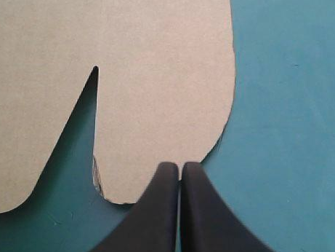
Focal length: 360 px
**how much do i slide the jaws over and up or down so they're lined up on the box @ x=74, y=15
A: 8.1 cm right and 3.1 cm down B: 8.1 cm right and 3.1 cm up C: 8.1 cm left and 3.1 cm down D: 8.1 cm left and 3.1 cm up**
D

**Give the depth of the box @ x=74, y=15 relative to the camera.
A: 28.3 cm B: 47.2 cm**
A

